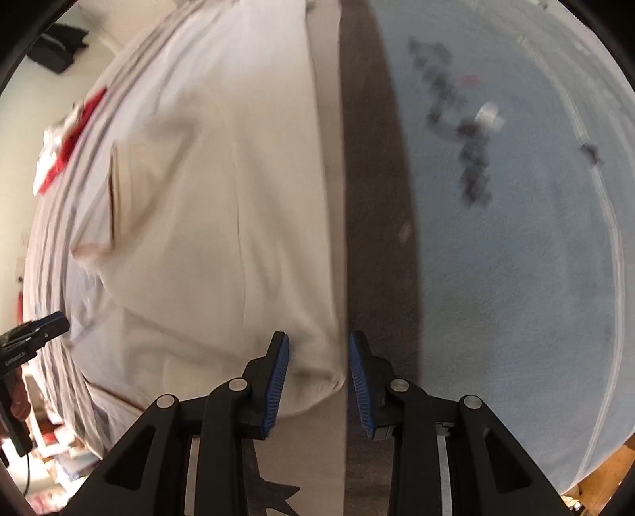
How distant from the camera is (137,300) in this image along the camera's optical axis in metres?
0.15

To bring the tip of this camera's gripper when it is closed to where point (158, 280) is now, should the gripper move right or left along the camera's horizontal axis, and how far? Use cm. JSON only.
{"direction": "left", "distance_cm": 11.3}

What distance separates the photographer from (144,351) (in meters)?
0.15

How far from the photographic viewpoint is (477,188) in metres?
0.11

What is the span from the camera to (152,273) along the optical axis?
5.80 inches

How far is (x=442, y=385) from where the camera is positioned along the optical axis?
11.4 cm

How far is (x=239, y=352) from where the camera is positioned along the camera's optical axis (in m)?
0.14

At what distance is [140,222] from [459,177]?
228 millimetres

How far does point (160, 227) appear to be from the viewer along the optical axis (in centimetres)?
15.1

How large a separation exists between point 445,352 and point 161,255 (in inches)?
7.45

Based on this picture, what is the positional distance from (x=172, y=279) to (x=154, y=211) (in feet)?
0.19

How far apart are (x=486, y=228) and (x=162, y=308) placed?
0.698 ft

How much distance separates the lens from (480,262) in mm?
112

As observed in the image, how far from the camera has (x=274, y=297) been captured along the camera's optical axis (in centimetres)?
13.5

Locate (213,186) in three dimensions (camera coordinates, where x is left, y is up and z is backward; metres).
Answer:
(0.070, 0.059, -0.148)

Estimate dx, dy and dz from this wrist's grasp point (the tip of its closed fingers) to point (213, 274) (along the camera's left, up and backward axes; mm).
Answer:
(66, 36, -15)

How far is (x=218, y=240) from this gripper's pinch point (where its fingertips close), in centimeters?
8.7

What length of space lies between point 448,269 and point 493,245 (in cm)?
3.2

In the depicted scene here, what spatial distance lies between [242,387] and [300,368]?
5.7cm

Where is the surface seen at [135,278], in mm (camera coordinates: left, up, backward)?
(138, -3, -149)

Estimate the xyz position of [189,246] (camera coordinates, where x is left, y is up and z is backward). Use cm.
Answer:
(8.4, 1.8, -14.6)
